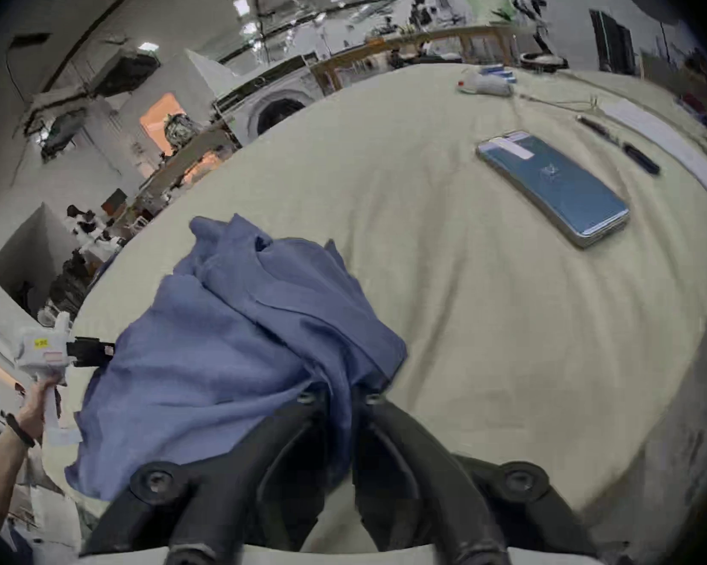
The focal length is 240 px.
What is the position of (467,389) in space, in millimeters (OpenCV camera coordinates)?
(58, 54, 106)

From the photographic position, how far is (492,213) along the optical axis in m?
0.16

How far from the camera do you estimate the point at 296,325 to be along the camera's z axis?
108 millimetres

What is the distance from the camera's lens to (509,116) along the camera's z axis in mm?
231

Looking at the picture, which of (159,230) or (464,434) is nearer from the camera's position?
(464,434)

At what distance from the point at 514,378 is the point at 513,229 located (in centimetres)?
10.2

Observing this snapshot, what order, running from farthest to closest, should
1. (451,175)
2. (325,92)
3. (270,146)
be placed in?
(325,92) > (270,146) > (451,175)

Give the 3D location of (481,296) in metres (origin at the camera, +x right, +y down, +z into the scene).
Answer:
(0.075, 0.009, 0.130)

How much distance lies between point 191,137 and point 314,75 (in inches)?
36.20

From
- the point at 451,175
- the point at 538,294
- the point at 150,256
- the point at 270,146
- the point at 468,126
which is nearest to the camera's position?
the point at 538,294

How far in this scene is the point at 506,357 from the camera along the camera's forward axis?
10.6 cm

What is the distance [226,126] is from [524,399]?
5.961 feet

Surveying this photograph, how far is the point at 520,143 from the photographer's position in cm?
18.4

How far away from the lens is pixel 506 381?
100 mm

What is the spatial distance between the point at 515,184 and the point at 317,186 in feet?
0.73

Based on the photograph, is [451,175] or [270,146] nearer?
[451,175]

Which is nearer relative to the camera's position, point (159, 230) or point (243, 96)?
point (159, 230)

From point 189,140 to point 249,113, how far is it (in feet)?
1.70

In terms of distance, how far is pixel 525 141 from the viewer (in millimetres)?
182

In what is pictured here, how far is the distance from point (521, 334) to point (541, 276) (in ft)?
0.13

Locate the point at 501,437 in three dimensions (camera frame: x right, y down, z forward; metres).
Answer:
(0.071, 0.073, 0.087)

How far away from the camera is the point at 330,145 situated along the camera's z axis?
369mm

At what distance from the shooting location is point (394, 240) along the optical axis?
0.599 feet
